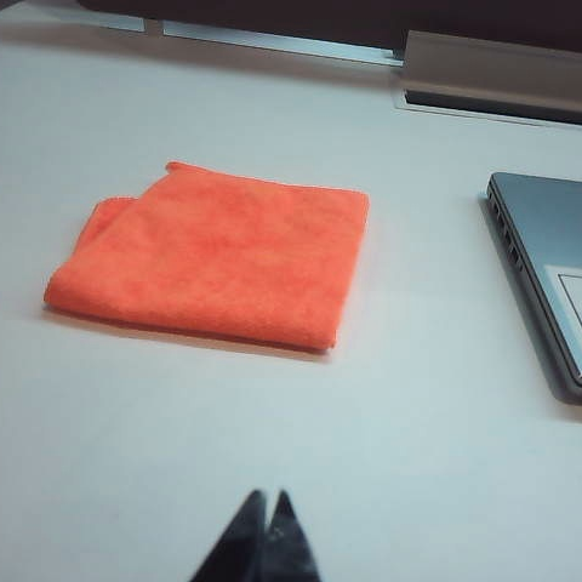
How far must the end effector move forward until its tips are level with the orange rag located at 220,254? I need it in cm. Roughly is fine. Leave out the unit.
23
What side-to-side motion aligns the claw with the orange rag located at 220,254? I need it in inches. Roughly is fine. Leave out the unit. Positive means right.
-2
